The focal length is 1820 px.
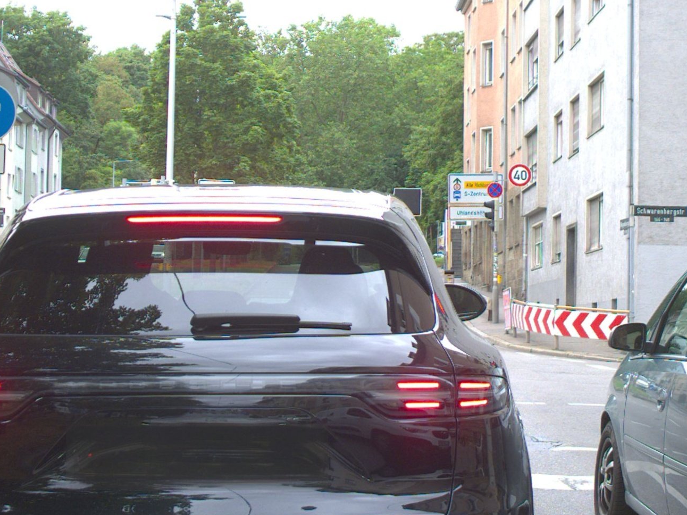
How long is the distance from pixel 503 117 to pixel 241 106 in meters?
9.29

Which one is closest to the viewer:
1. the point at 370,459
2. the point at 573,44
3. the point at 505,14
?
the point at 370,459

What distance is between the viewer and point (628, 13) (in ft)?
131

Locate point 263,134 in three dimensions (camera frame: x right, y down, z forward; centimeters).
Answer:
(-268, -408, 6081)

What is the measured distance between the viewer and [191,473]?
485 centimetres

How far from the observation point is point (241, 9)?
62895 mm

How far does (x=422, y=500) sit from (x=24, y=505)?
3.61ft

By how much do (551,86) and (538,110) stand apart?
6109 millimetres

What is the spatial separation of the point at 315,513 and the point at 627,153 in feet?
116

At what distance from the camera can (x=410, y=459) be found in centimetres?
483

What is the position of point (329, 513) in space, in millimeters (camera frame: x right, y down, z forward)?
(-35, 664, 4751)

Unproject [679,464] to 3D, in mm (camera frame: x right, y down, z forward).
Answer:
(1450, 890, 7916)

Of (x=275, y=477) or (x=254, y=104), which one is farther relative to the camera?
(x=254, y=104)

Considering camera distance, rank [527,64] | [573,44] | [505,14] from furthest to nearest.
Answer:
[505,14]
[527,64]
[573,44]

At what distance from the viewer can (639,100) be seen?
125 ft

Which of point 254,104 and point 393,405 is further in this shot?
point 254,104

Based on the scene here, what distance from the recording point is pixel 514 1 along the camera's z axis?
64242 mm

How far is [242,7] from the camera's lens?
62909 mm

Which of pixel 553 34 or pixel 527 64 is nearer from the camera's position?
pixel 553 34

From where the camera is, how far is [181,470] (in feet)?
16.1

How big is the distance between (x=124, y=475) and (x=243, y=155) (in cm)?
5841

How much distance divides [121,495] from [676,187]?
32.3 meters

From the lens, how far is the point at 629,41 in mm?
39739
